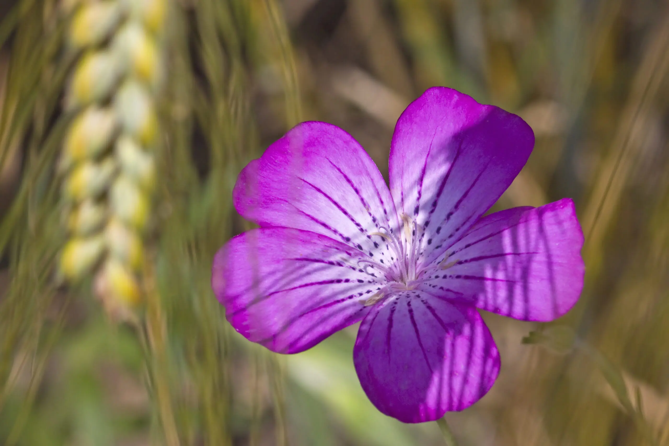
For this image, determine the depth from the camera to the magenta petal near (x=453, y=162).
10.5cm
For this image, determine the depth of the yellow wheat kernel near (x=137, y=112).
11.3cm
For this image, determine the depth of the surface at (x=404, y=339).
9.4cm
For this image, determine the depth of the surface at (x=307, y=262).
10.2cm
